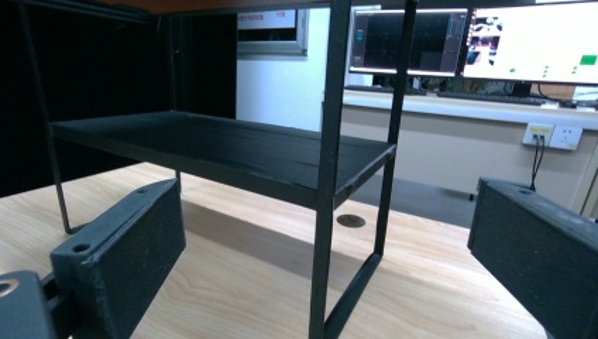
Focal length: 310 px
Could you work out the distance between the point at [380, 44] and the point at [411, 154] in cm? 29.2 centimetres
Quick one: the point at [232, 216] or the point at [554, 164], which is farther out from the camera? the point at [554, 164]
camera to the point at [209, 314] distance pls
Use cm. 13.7 centimetres
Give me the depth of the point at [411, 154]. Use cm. 73.3 centimetres
